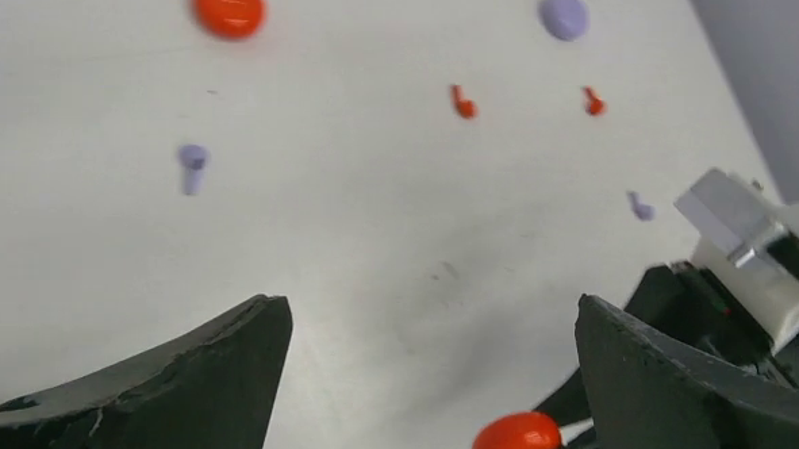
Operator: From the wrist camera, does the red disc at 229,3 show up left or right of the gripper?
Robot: left
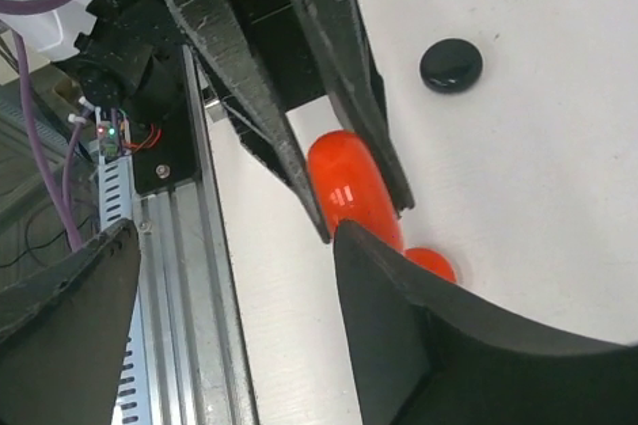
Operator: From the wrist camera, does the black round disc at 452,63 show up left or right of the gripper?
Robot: right
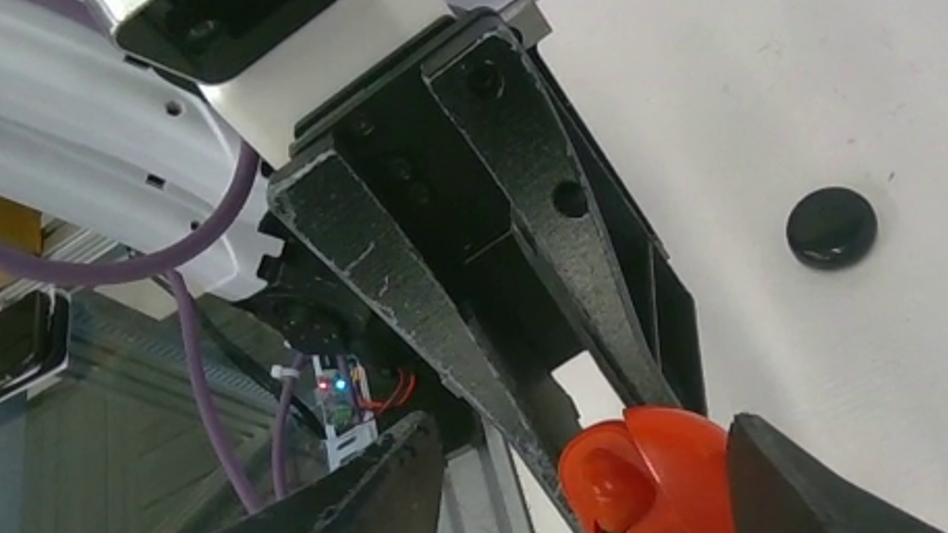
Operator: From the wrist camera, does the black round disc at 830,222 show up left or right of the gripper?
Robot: right
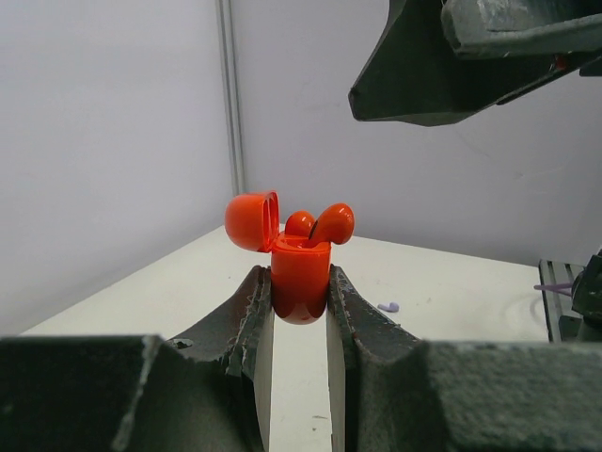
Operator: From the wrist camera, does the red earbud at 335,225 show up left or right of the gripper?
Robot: right
